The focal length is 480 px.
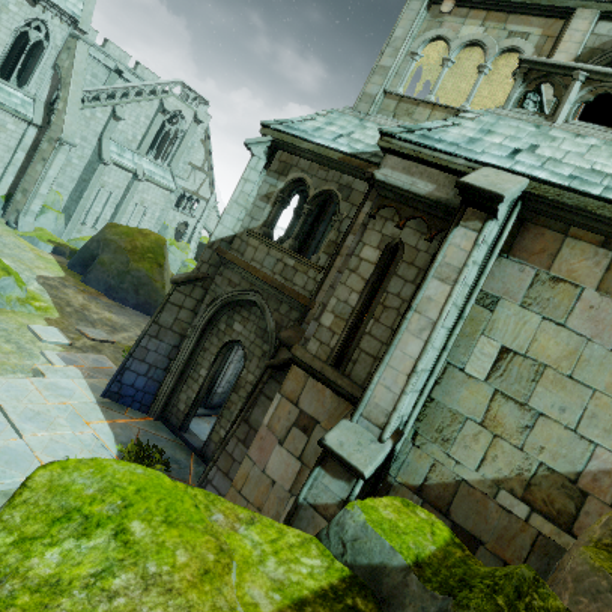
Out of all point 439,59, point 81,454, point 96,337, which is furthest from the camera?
point 96,337

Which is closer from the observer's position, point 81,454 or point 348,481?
point 348,481

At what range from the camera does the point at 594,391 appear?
663cm

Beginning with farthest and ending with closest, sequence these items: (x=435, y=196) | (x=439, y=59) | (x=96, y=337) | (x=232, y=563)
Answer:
(x=96, y=337)
(x=439, y=59)
(x=435, y=196)
(x=232, y=563)

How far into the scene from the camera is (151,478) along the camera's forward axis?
355cm

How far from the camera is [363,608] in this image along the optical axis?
11.3 feet

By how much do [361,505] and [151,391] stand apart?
1042 centimetres

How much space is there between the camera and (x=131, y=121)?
34.6 m

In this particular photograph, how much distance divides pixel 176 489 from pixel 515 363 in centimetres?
537

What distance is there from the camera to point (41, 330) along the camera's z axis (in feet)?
50.8

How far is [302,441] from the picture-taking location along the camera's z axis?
868cm

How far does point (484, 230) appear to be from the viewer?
6.86 metres

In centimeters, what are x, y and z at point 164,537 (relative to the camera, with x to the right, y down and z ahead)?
(-85, 137, 311)

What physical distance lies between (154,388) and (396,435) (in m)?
8.19

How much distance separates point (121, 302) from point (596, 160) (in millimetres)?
21174

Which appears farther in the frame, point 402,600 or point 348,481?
point 348,481

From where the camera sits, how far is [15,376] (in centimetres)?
1253

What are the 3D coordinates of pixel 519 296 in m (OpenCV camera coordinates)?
(3.22, -0.17, 7.24)

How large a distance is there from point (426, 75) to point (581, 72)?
7049mm

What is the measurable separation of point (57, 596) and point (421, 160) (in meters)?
7.44

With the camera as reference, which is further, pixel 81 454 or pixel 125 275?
pixel 125 275

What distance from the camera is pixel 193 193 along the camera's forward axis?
4615 cm

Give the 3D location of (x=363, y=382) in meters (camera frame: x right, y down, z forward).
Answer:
(0.97, 1.24, 8.33)
